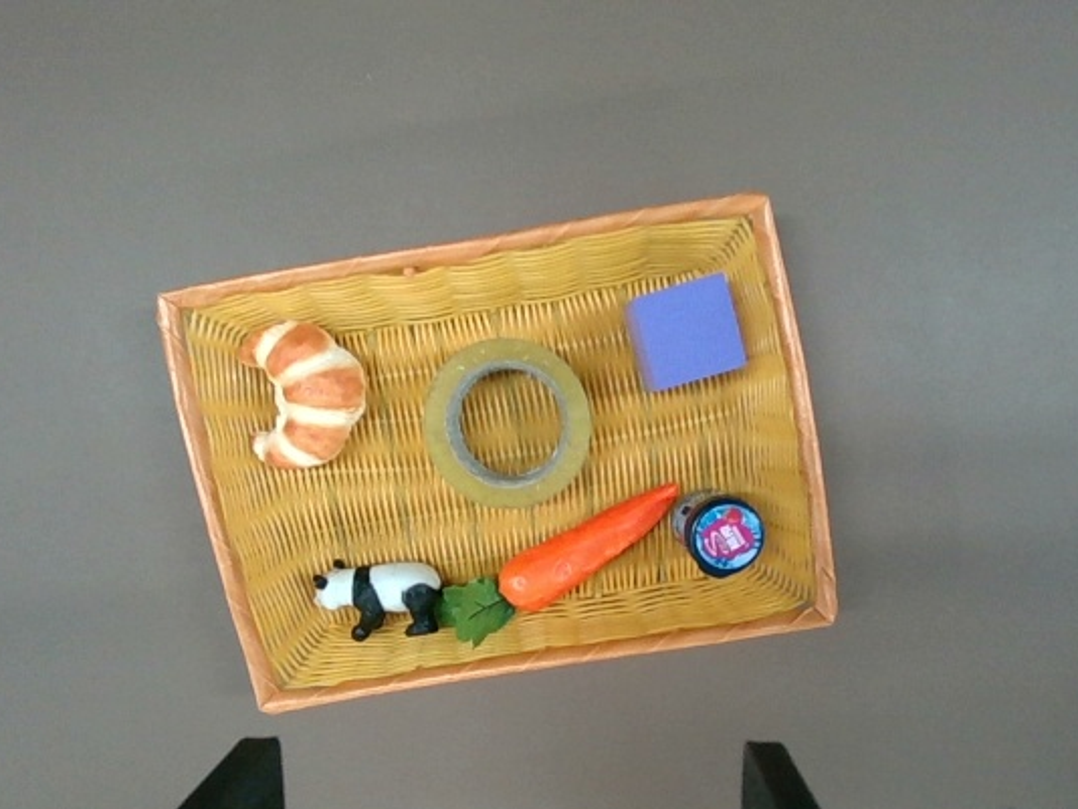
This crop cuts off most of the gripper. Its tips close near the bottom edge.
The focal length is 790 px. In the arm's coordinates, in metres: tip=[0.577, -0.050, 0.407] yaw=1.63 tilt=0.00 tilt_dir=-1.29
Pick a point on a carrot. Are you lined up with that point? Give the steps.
Carrot: pixel (566, 559)
Spot straight below the gripper: (548, 529)
Error right in the picture ≈ 0.012 m
Error up in the picture ≈ -0.017 m
Picture right, in the arm's axes = (cos(yaw), sin(yaw)) = (cos(1.63), sin(1.63)) = (-0.059, 0.998)
Picture up, in the arm's axes = (-sin(yaw), cos(yaw)) = (-0.998, -0.059)
Move = error right * picture right + error up * picture up = 0.012 * (-0.059, 0.998) + (-0.017) * (-0.998, -0.059) = (0.016, 0.013) m
New position = tip + move = (0.577, -0.050) + (0.016, 0.013) = (0.593, -0.037) m
Distance to move = sqrt(0.016^2 + 0.013^2) = 0.021 m
Lined up (within 0.02 m)? 0.021 >= 0.02, so no
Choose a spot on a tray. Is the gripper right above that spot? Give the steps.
Tray: pixel (552, 283)
Spot straight below the gripper: (548, 529)
Error right in the picture ≈ 0.005 m
Error up in the picture ≈ 0.172 m
Picture right, in the arm's axes = (cos(yaw), sin(yaw)) = (cos(1.63), sin(1.63)) = (-0.059, 0.998)
Picture up, in the arm's axes = (-sin(yaw), cos(yaw)) = (-0.998, -0.059)
Move = error right * picture right + error up * picture up = 0.005 * (-0.059, 0.998) + 0.172 * (-0.998, -0.059) = (-0.172, -0.005) m
New position = tip + move = (0.577, -0.050) + (-0.172, -0.005) = (0.405, -0.055) m
Distance to move = sqrt((-0.172)^2 + (-0.005)^2) = 0.172 m
Lined up (within 0.02 m)? 0.172 >= 0.02, so no
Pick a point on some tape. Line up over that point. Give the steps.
Tape: pixel (489, 358)
Spot straight below the gripper: (548, 529)
Error right in the picture ≈ -0.036 m
Error up in the picture ≈ 0.119 m
Picture right, in the arm's axes = (cos(yaw), sin(yaw)) = (cos(1.63), sin(1.63)) = (-0.059, 0.998)
Picture up, in the arm's axes = (-sin(yaw), cos(yaw)) = (-0.998, -0.059)
Move = error right * picture right + error up * picture up = -0.036 * (-0.059, 0.998) + 0.119 * (-0.998, -0.059) = (-0.117, -0.043) m
New position = tip + move = (0.577, -0.050) + (-0.117, -0.043) = (0.460, -0.093) m
Distance to move = sqrt((-0.117)^2 + (-0.043)^2) = 0.125 m
Lined up already (within 0.02 m)? 0.125 >= 0.02, so no
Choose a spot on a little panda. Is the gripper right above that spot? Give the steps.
Little panda: pixel (400, 586)
Spot straight below the gripper: (548, 529)
Error right in the picture ≈ -0.103 m
Error up in the picture ≈ -0.033 m
Picture right, in the arm's axes = (cos(yaw), sin(yaw)) = (cos(1.63), sin(1.63)) = (-0.059, 0.998)
Picture up, in the arm's axes = (-sin(yaw), cos(yaw)) = (-0.998, -0.059)
Move = error right * picture right + error up * picture up = -0.103 * (-0.059, 0.998) + (-0.033) * (-0.998, -0.059) = (0.039, -0.101) m
New position = tip + move = (0.577, -0.050) + (0.039, -0.101) = (0.616, -0.151) m
Distance to move = sqrt(0.039^2 + (-0.101)^2) = 0.108 m
Lined up (within 0.02 m)? 0.108 >= 0.02, so no
